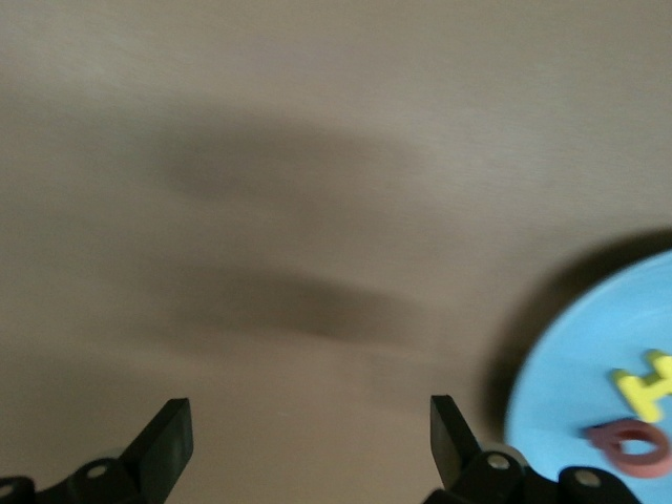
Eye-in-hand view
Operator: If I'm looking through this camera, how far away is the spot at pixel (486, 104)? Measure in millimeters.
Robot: 196 millimeters
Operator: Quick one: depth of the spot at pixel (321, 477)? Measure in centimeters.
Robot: 25.2 centimeters
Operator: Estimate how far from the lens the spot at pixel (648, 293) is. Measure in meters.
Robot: 0.204 meters
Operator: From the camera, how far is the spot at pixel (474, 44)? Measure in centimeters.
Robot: 19.0 centimeters
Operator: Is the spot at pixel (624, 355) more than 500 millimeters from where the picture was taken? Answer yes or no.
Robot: no
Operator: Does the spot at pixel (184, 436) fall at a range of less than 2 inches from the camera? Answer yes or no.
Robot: no
